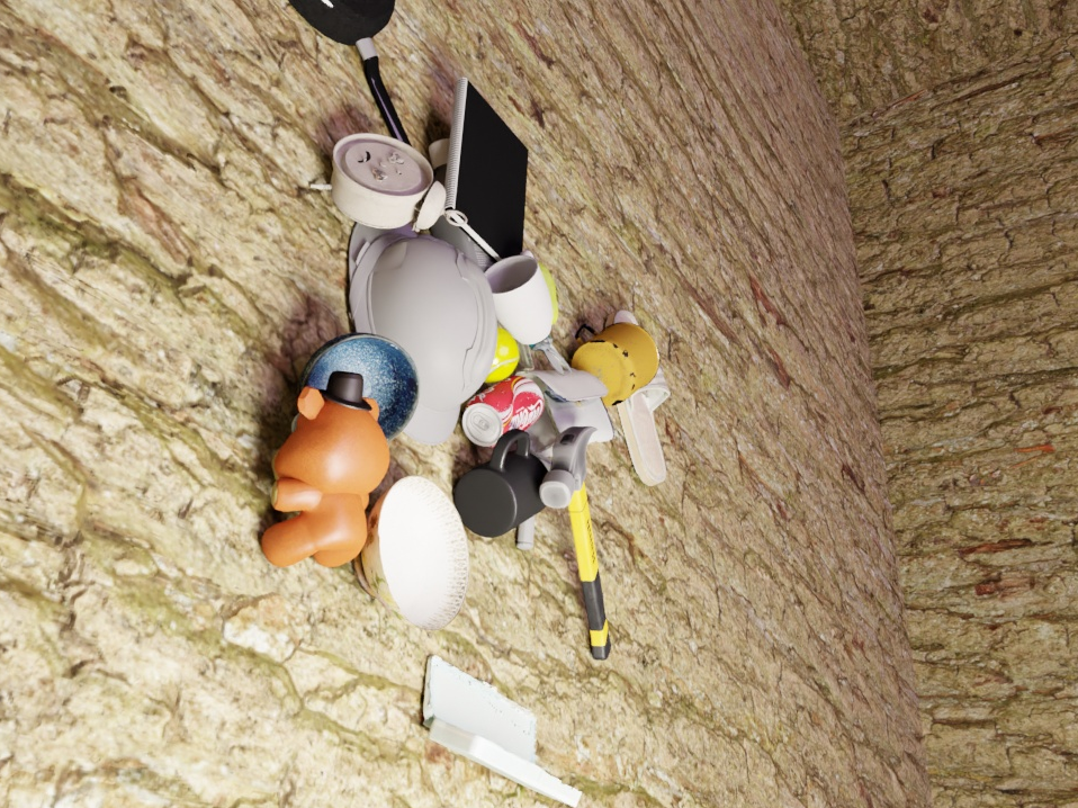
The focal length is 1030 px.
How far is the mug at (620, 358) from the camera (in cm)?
144.4
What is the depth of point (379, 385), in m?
0.941
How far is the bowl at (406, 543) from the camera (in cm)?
98.0
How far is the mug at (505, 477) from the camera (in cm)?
113.8
